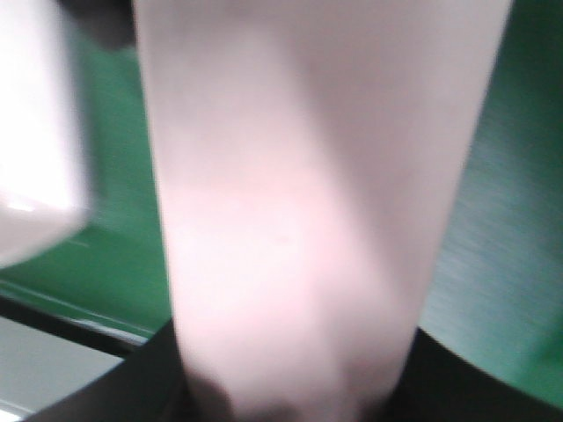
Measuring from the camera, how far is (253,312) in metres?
0.071

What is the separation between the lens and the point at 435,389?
0.070 meters

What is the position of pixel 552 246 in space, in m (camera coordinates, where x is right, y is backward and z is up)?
(0.079, -0.129, -0.015)

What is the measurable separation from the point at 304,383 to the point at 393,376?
0.015m

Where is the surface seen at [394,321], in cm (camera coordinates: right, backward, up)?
(1.8, -7.0, -2.0)

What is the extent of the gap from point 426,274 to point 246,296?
1.18 inches

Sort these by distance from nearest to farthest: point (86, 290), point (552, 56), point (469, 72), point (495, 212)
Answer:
point (469, 72), point (552, 56), point (495, 212), point (86, 290)

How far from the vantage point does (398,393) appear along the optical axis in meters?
0.074

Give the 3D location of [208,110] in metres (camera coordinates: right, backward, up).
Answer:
(-0.010, -0.062, 0.012)

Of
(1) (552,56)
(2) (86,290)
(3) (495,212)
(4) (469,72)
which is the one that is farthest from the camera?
(2) (86,290)

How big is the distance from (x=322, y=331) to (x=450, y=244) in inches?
3.14

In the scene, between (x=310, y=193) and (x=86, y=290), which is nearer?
(x=310, y=193)

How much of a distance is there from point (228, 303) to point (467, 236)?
0.295ft

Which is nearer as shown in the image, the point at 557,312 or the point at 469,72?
the point at 469,72

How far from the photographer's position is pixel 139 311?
17.4 cm

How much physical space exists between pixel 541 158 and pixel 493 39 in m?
0.066

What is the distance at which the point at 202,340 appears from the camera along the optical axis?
7.3 centimetres

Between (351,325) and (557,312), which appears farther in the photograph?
(557,312)

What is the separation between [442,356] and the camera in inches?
3.14

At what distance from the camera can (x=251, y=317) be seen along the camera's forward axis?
0.071 metres

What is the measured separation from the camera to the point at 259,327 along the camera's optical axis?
0.071 meters

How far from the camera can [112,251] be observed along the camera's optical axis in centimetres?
15.9

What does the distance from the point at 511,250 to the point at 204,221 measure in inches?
4.11
